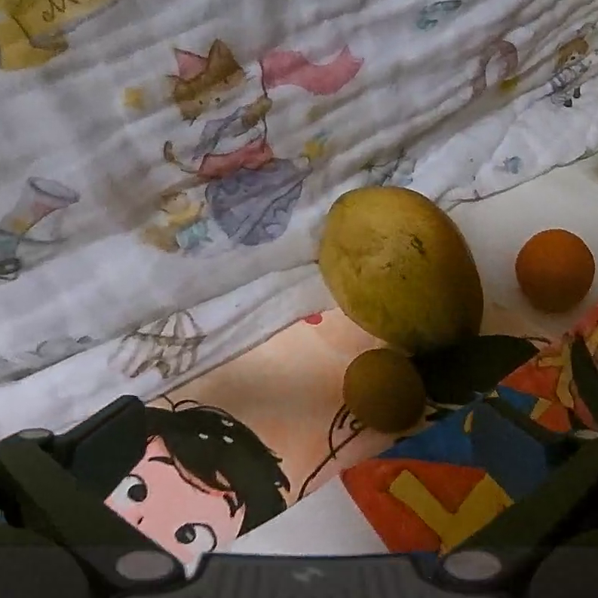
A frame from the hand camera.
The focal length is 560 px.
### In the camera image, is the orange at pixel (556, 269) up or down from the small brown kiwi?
up

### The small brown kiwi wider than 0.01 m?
yes

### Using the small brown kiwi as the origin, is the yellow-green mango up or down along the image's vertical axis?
up

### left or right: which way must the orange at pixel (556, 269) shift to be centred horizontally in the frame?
left

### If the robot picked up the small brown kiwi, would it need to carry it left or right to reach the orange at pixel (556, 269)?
right

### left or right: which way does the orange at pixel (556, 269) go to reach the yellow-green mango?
left

